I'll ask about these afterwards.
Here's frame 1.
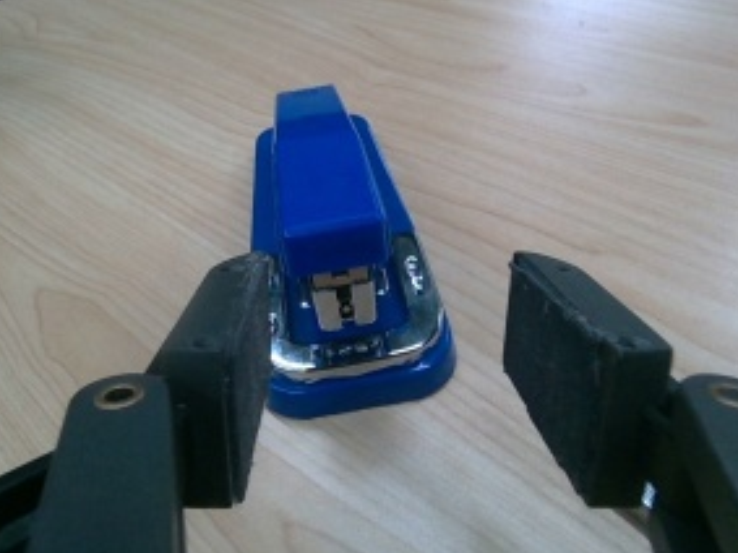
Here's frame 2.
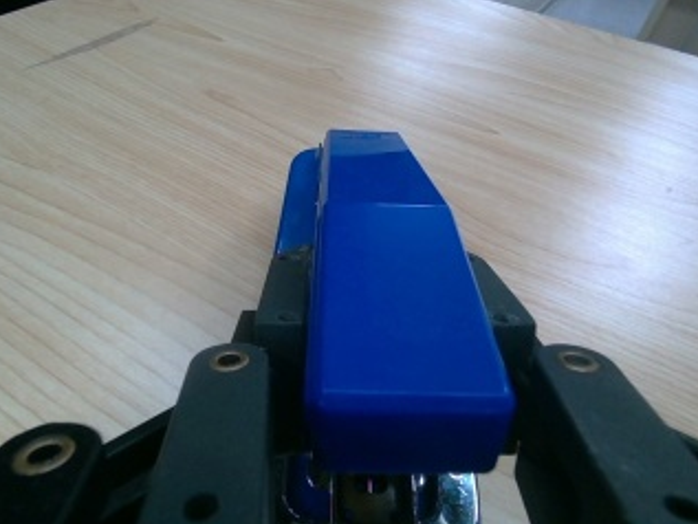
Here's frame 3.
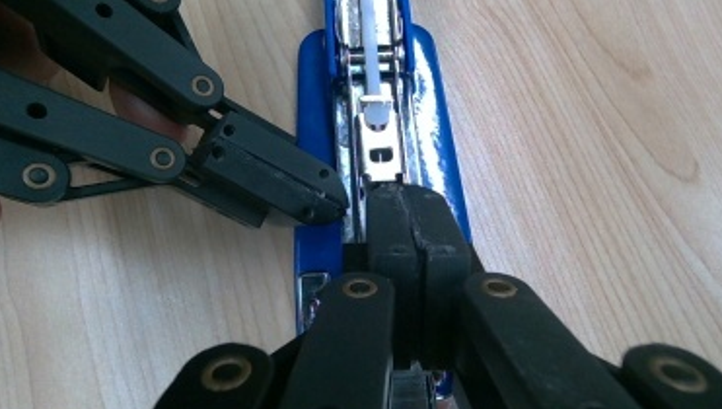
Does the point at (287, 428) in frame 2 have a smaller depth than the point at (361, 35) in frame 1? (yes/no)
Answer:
yes
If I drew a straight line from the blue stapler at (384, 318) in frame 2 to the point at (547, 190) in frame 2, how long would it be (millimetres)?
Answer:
172 millimetres
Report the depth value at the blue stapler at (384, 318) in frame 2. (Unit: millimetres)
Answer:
74 millimetres
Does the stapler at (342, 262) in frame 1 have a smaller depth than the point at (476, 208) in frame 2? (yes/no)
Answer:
yes
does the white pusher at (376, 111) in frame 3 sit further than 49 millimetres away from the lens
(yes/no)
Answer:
yes
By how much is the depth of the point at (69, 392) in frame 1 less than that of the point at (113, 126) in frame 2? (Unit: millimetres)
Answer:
54 millimetres
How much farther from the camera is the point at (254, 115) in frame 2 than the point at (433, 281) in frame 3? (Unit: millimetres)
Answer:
167 millimetres
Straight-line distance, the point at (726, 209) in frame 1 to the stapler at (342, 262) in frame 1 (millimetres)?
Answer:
155 millimetres
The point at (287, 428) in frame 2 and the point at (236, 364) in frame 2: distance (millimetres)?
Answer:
15 millimetres
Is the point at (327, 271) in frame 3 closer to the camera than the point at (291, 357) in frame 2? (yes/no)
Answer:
no
